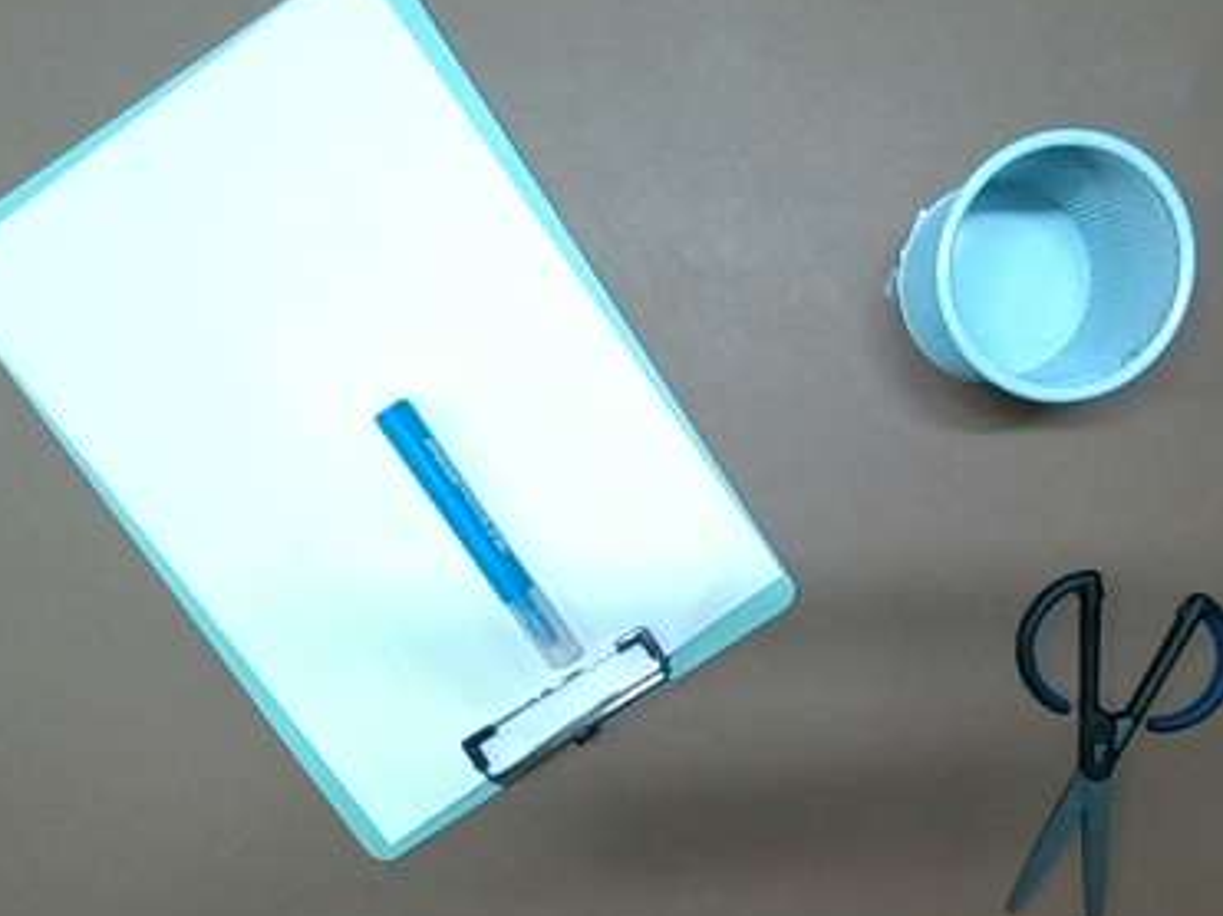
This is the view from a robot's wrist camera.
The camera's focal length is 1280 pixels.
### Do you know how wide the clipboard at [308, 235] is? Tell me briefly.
Around 221 millimeters, I'd say.

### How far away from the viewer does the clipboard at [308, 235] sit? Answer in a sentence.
The depth is 512 millimeters.

